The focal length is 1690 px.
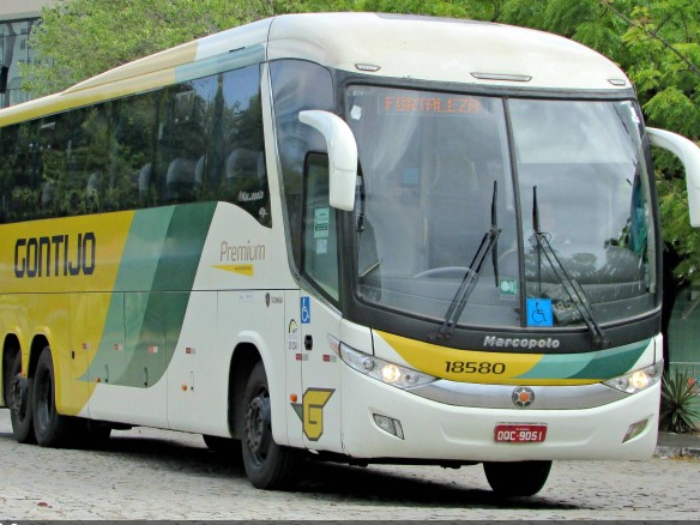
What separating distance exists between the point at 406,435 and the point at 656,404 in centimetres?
217

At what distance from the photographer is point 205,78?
51.1 ft

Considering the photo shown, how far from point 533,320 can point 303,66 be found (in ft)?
9.08

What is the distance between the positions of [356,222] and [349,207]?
0.54 metres

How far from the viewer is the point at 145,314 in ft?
54.7

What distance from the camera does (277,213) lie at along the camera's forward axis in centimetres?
1355

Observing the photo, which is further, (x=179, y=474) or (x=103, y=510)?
(x=179, y=474)

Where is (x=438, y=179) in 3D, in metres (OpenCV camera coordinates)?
(0.66, -0.62, 12.64)

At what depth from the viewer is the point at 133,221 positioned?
1708cm

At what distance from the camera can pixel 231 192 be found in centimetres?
1461

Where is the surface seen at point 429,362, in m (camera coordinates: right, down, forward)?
(0.58, 0.73, 12.27)

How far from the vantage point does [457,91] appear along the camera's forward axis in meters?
12.9

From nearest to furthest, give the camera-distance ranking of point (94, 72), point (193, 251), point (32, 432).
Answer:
point (193, 251)
point (32, 432)
point (94, 72)

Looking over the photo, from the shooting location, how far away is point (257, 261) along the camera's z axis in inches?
551

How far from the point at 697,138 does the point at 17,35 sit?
28872 mm

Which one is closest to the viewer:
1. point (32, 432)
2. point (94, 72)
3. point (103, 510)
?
point (103, 510)

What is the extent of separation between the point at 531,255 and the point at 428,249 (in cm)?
79

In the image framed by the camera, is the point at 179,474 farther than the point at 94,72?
No

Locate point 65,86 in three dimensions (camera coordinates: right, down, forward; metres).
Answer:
(-6.38, -3.94, 37.95)

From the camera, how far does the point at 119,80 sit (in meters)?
18.0

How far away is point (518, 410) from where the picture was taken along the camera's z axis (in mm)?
12433

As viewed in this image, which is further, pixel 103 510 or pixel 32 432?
pixel 32 432

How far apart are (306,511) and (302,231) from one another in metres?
2.35
